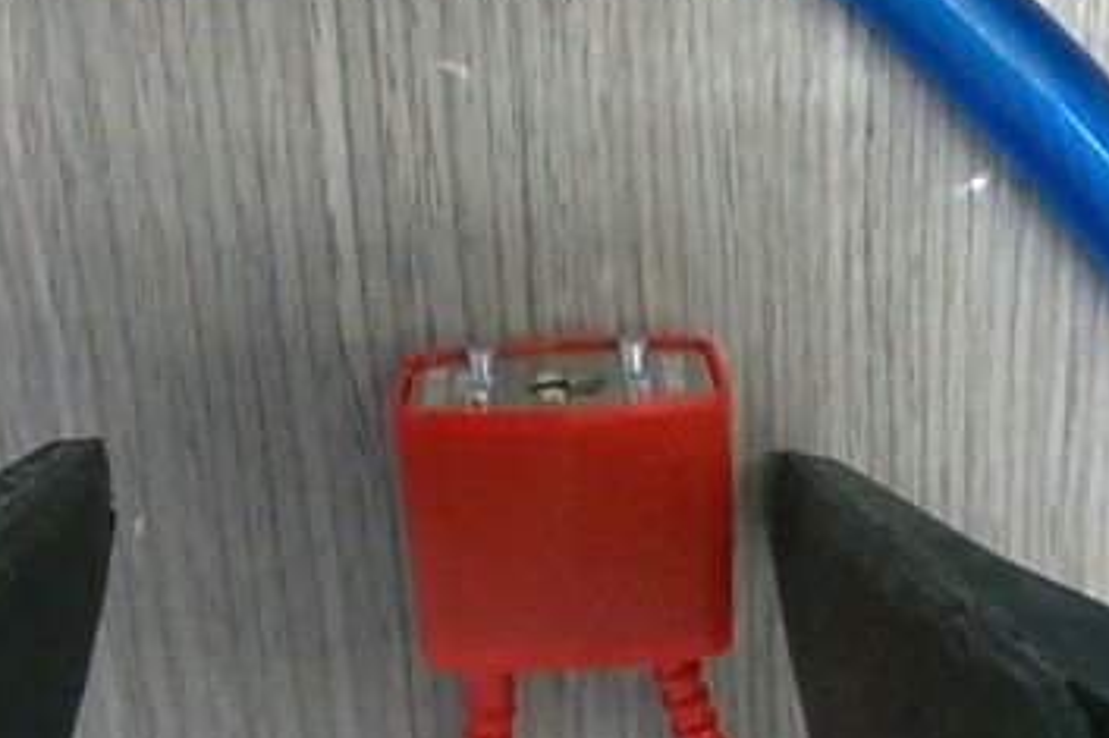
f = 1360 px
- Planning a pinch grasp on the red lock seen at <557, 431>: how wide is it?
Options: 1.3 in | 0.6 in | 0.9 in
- 1.3 in
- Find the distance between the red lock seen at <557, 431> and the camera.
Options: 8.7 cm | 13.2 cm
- 13.2 cm
